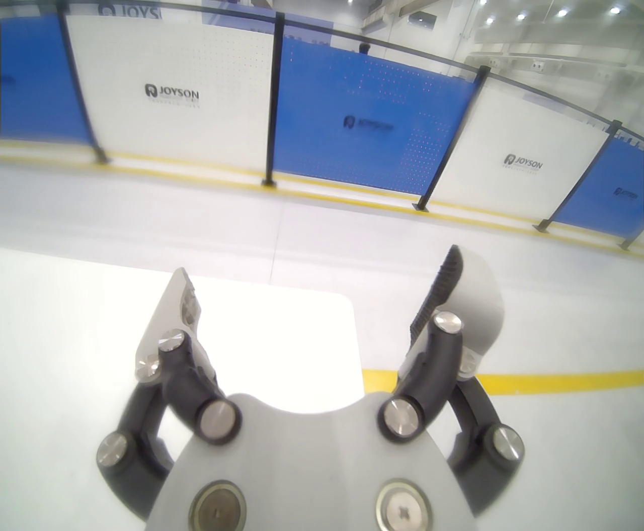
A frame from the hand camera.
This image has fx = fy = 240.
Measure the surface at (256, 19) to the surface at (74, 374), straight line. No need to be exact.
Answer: 2.0 m.
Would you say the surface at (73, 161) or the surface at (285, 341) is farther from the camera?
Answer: The surface at (73, 161).
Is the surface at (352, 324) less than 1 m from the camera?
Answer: Yep.
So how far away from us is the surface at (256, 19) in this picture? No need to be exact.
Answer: 1.4 m.
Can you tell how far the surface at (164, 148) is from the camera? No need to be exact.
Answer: 2.0 m.
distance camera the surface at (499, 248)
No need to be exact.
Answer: 2.0 m.
